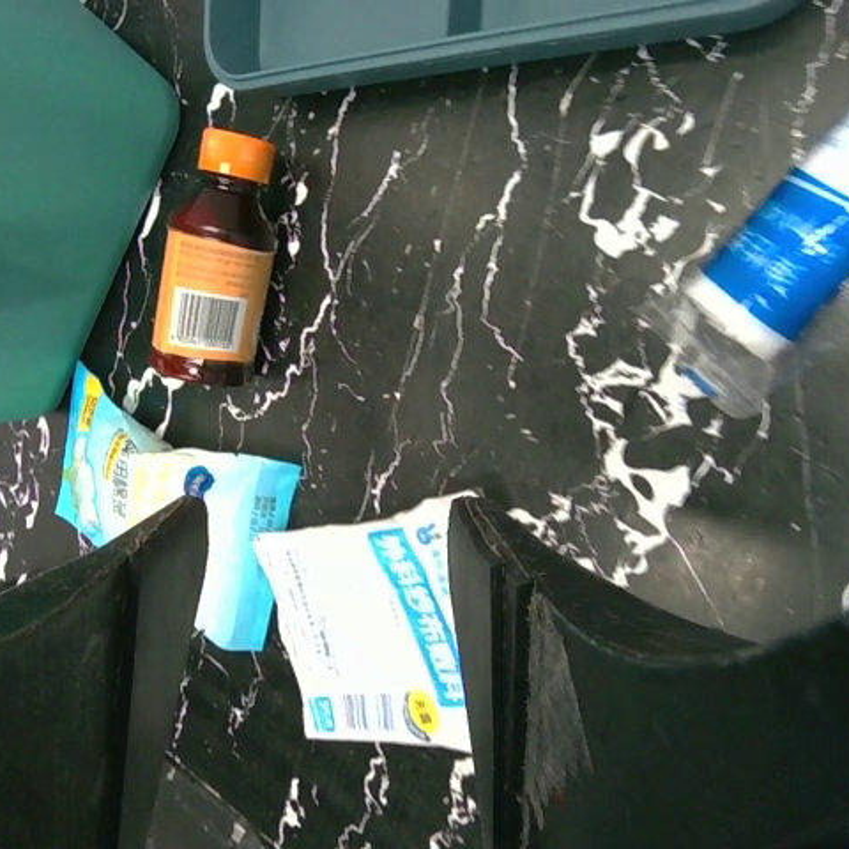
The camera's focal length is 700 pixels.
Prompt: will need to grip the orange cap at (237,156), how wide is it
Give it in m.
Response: about 0.016 m

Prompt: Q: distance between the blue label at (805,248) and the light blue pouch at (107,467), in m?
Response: about 0.296 m

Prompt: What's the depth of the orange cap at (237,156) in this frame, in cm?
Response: about 26.6 cm

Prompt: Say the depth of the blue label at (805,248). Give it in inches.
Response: about 6.7 in

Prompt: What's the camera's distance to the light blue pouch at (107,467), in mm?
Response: about 339 mm

